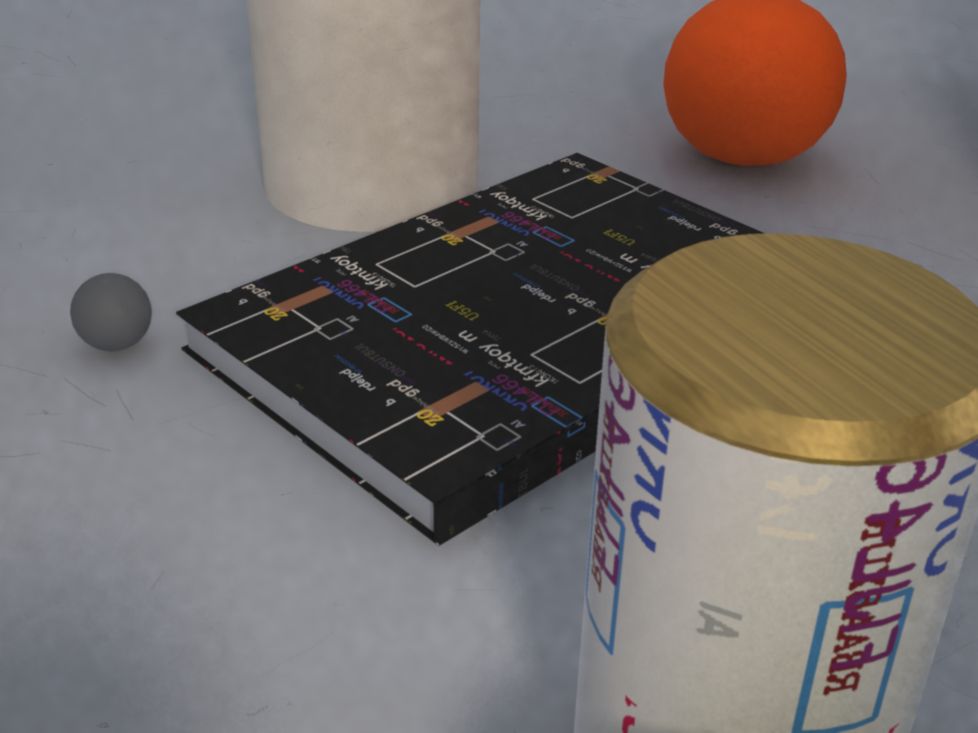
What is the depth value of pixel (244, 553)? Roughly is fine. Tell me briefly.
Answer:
Maybe 0.33 m.
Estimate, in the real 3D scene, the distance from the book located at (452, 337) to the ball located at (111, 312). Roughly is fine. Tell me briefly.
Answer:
0.11 m or so.
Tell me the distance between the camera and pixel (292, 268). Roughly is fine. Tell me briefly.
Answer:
About 0.43 m from the camera.
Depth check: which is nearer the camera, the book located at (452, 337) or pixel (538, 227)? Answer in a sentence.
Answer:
I'd say the book located at (452, 337).
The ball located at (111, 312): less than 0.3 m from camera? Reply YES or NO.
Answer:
NO
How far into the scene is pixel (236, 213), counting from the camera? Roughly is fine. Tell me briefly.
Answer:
Close to 0.50 m.
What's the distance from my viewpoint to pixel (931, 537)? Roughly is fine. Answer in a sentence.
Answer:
It's about 0.19 m away.
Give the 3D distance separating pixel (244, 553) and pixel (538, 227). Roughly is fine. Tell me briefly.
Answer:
approx 0.18 m
